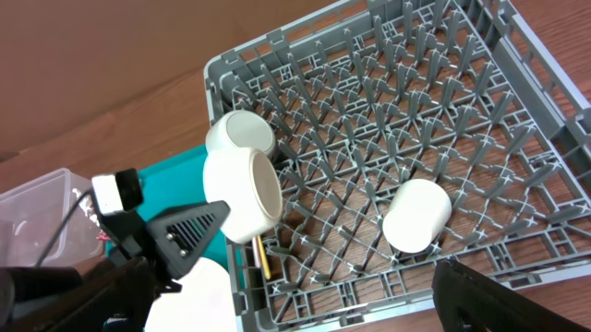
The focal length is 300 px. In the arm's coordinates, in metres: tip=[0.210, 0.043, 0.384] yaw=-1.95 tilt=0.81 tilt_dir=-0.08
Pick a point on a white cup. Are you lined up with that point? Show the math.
White cup: at (419, 211)
Where the gripper would land if lowered straight down: (372, 271)
Gap right in the image ≈ 0.065 m
Gap up in the image ≈ 0.066 m
Image right, in the arm's axes = (cos(yaw), sin(yaw)) = (cos(-1.95), sin(-1.95)) = (-0.370, -0.929)
Image up, in the arm's axes = (-sin(yaw), cos(yaw)) = (0.929, -0.370)
Move = gap right · image right + gap up · image up = 0.065 · (-0.370, -0.929) + 0.066 · (0.929, -0.370) = (0.037, -0.085) m
Goal = tip + move = (0.210, 0.043) + (0.037, -0.085) = (0.247, -0.042) m
Distance to move = √(0.037² + (-0.085)²) = 0.093 m
Lined up (within 0.02 m)? 0.093 ≥ 0.02, so no
